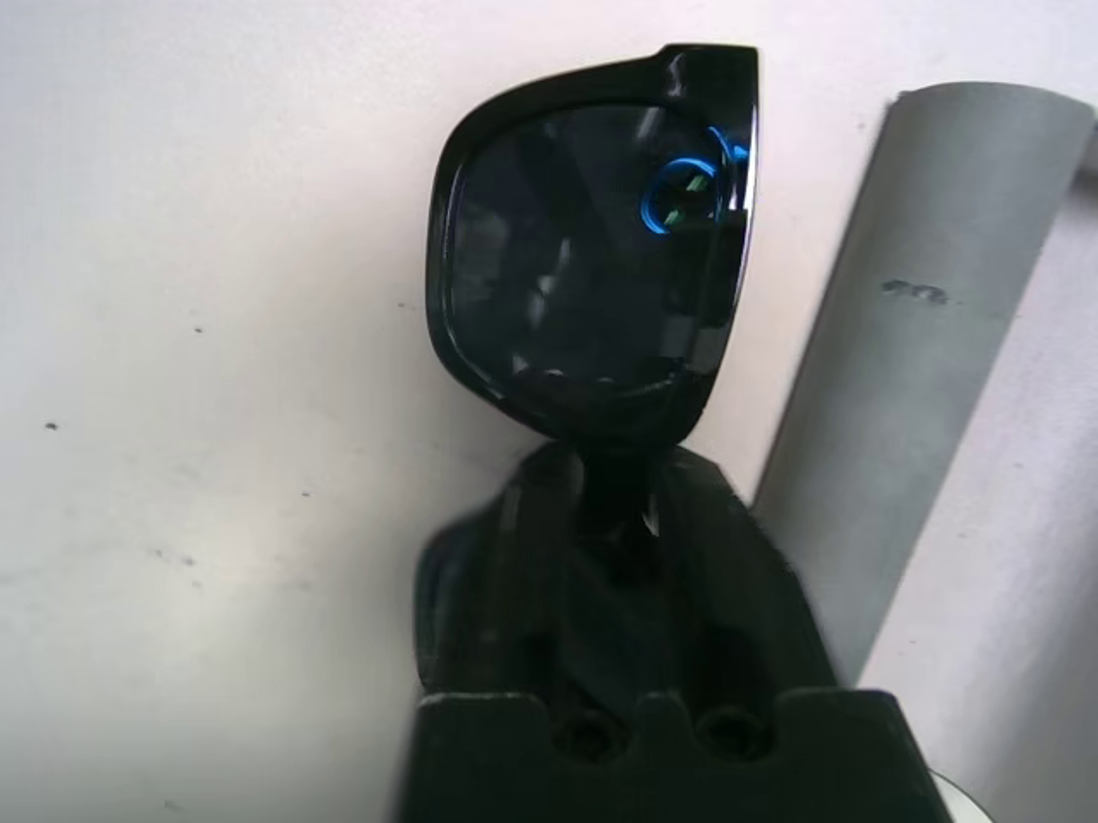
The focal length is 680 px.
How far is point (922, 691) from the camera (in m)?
0.170
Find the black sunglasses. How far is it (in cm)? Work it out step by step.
Position in the image: (584, 258)
Endpoints: (571, 439), (603, 65)
Size in the image = sqrt((603 - 571)^2 + (439 - 65)^2) = 375 px
Physical size ≈ 6.1 cm
Depth = focal length * physical size / size in the image = 680 * 6.1 / 375 = 11.1 cm
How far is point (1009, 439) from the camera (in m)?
0.152
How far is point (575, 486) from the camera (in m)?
0.112
